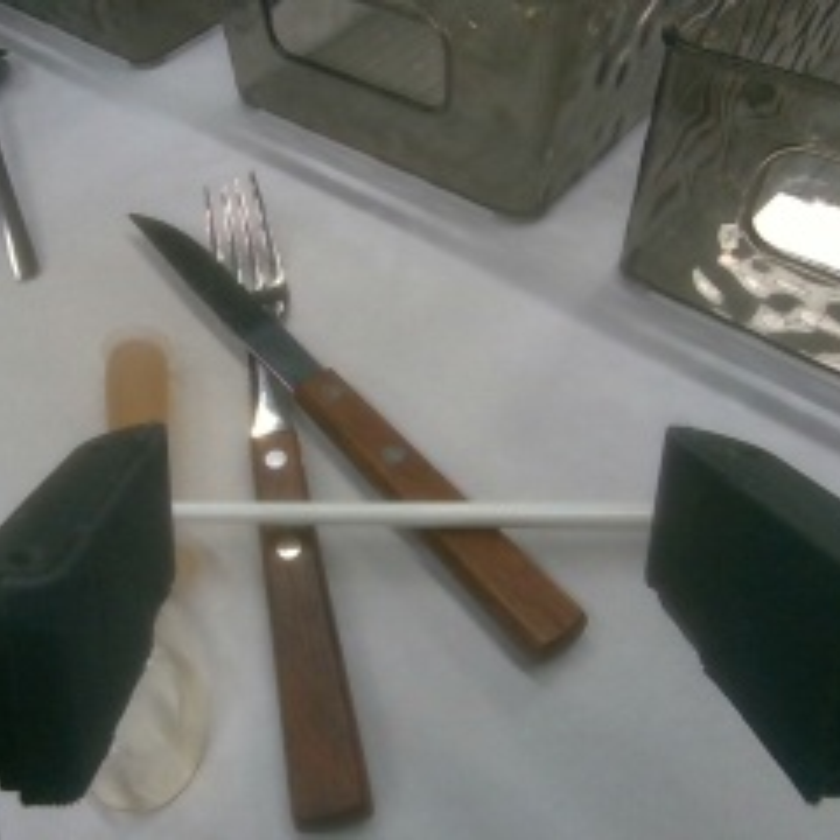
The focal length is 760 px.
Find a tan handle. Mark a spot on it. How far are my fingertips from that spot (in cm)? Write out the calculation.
Where the fingertips would meet: at (402, 465), depth ≈ 11.2 cm
Tan handle: at (134, 390), depth ≈ 21.5 cm
Forward = object depth - fingertip depth = 21.5 - 11.2 = 10.3 cm
Right of the fingertips ≈ -6.7 cm
Down from the fingertips ≈ -1.5 cm
Distance = sqrt(forward^2 + right^2 + down^2) = sqrt(10.3^2 + (-6.7)^2 + (-1.5)^2) = 12.4 cm
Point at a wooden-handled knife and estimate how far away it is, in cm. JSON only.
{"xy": [390, 467], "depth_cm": 19.5}
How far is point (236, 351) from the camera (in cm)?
24.0
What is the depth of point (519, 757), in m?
0.161
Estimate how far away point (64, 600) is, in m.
0.066
